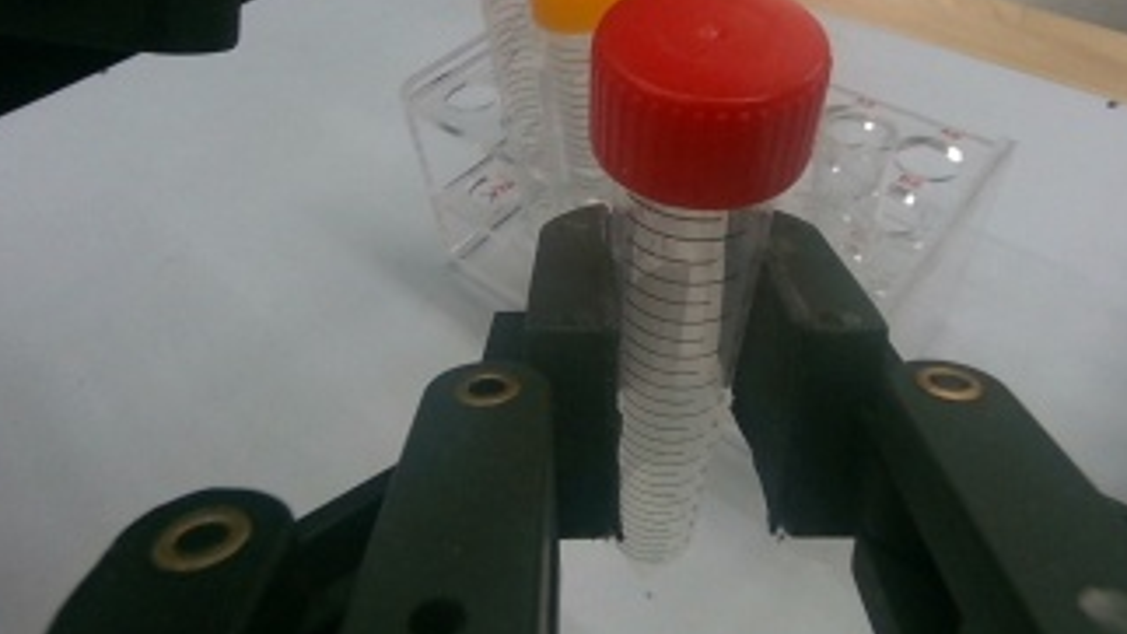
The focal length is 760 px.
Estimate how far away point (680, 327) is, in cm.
7.9
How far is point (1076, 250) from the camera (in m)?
0.27
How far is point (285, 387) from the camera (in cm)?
24.2
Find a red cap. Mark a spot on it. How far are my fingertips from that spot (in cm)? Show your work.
Where the fingertips would meet: pixel (678, 338), depth ≈ 11.2 cm
Red cap: pixel (708, 47), depth ≈ 6.0 cm
Forward = object depth - fingertip depth = 6.0 - 11.2 = -5.2 cm
Right of the fingertips ≈ -0.2 cm
Down from the fingertips ≈ -2.7 cm
Distance = sqrt(forward^2 + right^2 + down^2) = sqrt((-5.2)^2 + (-0.2)^2 + (-2.7)^2) = 5.9 cm
